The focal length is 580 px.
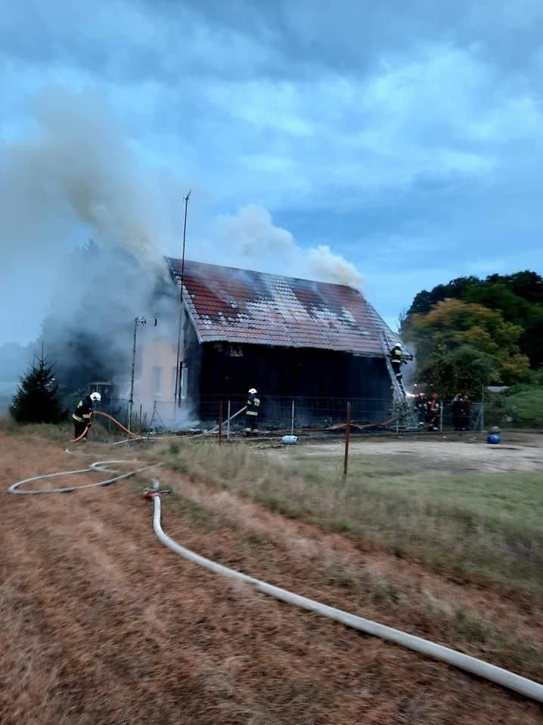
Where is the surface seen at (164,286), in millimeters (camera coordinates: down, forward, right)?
(-2556, 19594, -3598)

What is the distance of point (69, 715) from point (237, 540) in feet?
8.38

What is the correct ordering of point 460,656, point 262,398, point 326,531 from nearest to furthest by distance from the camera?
point 460,656 < point 326,531 < point 262,398

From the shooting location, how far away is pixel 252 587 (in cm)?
406

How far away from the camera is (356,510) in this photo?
6.07 m

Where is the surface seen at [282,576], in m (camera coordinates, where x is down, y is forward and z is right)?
(1.58, 4.29, 0.08)

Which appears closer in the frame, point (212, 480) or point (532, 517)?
point (532, 517)

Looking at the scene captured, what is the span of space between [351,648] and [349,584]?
814 mm

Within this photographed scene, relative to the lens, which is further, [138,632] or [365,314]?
[365,314]

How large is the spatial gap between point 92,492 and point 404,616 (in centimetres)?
467

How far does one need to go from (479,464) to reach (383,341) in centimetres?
1061

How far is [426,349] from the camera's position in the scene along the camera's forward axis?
99.7 feet

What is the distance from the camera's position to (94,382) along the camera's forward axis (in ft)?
67.1

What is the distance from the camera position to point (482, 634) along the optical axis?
3.37m

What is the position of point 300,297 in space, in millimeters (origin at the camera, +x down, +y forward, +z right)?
(-2538, 22875, 1143)

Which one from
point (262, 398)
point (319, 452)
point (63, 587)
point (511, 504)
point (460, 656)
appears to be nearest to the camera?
point (460, 656)

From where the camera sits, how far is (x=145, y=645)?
10.7 feet

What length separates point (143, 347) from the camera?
19875 mm

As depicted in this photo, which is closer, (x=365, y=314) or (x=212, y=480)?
(x=212, y=480)

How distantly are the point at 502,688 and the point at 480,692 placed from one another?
12 cm

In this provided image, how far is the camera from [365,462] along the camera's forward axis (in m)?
11.7

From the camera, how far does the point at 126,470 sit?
28.5 feet

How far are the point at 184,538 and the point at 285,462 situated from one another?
16.6 feet
